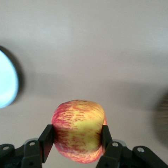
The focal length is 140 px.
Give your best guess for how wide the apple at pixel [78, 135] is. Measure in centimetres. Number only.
5.0
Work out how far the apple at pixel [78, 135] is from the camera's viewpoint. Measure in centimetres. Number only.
13.1
